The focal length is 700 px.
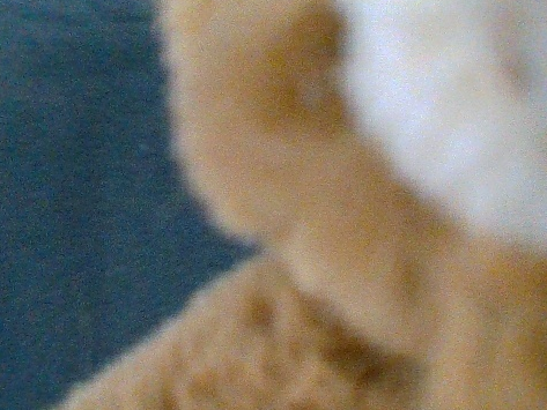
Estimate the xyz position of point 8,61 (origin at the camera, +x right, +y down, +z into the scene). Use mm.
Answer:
(-51, -28, 139)

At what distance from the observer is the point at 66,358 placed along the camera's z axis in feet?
0.457

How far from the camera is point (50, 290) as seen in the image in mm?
139

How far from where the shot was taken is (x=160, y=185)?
138mm

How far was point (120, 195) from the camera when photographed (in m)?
0.139

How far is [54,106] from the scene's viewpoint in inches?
5.46

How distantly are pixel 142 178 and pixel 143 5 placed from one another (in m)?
0.033

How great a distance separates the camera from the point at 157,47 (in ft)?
0.454

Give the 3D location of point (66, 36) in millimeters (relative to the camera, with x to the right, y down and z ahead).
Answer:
(-40, -33, 138)

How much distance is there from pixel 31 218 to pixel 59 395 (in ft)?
0.116

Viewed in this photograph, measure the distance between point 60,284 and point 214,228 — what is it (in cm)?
3.2

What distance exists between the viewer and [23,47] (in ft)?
0.455

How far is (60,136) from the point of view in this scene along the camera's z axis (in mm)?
139

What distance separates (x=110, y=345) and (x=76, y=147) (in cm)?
4.0

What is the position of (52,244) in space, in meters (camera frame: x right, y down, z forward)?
(-0.043, 0.008, 0.139)

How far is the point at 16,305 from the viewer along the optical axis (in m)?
0.139

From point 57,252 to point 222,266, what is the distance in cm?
3.3

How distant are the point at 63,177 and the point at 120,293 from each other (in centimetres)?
2.6
